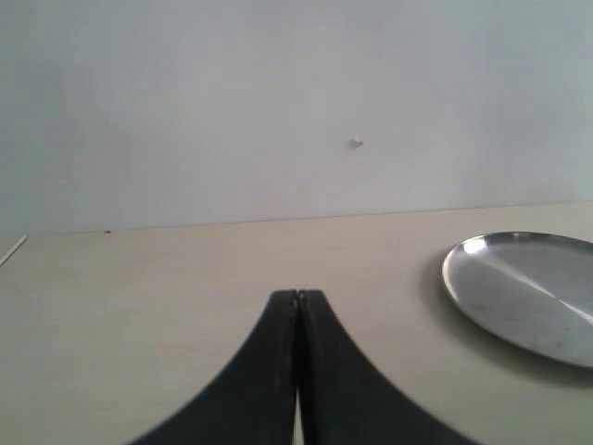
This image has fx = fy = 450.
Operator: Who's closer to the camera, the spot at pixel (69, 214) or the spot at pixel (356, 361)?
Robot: The spot at pixel (356, 361).
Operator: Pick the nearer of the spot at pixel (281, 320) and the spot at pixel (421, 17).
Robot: The spot at pixel (281, 320).
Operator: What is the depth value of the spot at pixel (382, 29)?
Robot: Approx. 60.1cm.
